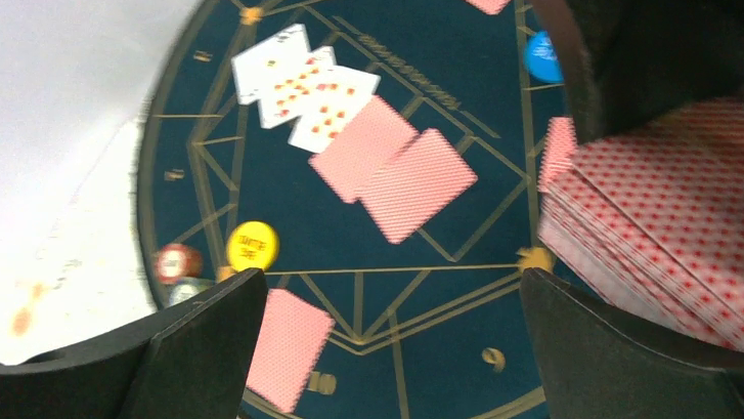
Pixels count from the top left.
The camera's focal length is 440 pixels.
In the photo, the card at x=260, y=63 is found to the left of the gripper.
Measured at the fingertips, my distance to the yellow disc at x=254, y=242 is 30.3 cm.
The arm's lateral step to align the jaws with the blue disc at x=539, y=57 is 11.5 cm right.
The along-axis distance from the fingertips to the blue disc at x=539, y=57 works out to 25.1 cm.
